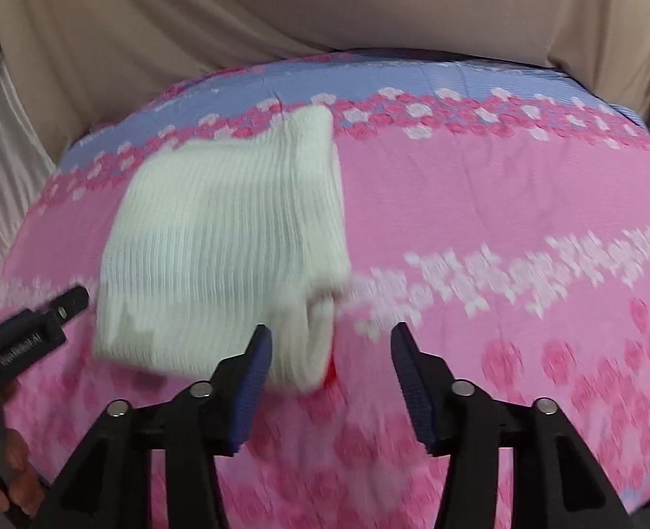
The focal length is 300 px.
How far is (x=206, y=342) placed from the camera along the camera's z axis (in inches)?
7.86

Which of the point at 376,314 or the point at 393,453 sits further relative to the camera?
the point at 376,314

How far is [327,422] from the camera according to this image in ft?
0.63

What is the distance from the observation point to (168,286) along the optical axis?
0.22 meters

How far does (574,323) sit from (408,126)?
297mm

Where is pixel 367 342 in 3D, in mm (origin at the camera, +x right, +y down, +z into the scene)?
(32, 60, 217)

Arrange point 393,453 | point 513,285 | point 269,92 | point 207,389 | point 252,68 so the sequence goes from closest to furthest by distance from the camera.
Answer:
1. point 207,389
2. point 393,453
3. point 513,285
4. point 269,92
5. point 252,68

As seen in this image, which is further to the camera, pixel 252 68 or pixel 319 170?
pixel 252 68

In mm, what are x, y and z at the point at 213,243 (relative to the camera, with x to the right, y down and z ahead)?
(-87, -16, 217)

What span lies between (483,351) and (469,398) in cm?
15.9

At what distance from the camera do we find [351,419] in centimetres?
19.0

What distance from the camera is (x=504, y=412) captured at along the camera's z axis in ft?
0.21

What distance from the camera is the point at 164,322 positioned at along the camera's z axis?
0.21 m

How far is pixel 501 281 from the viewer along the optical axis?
0.730ft

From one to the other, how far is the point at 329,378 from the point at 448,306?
0.361ft

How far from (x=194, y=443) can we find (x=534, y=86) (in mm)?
620

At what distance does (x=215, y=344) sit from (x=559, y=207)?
1.194 feet

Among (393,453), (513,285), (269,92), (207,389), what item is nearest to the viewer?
(207,389)

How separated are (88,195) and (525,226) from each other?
0.65 m

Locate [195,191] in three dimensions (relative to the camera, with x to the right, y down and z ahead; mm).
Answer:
(-119, -66, 246)

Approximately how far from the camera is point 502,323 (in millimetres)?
206

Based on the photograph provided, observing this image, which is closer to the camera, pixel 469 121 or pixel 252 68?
pixel 469 121

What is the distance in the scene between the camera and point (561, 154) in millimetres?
283
